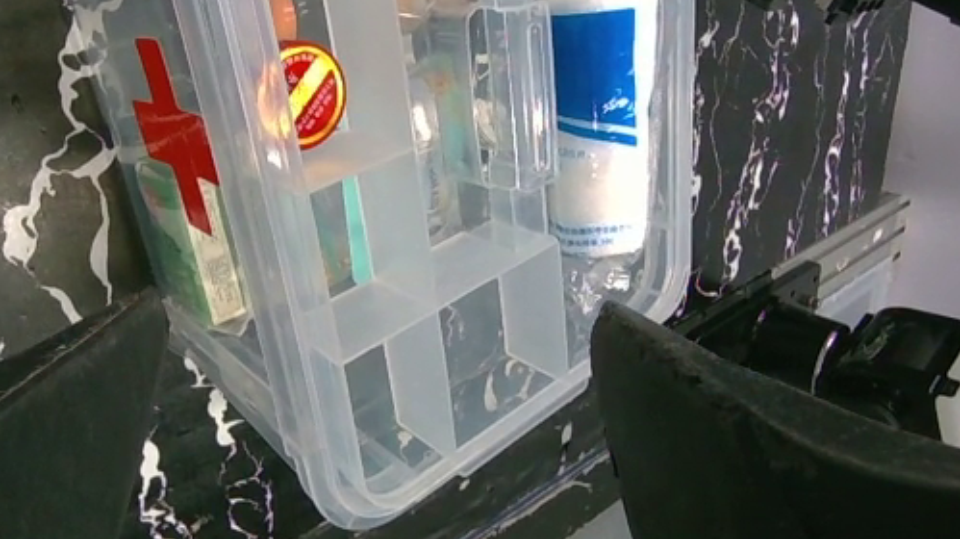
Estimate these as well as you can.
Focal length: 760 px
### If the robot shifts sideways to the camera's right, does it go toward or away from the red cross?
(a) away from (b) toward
(a)

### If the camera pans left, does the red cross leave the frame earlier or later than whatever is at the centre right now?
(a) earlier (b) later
(b)

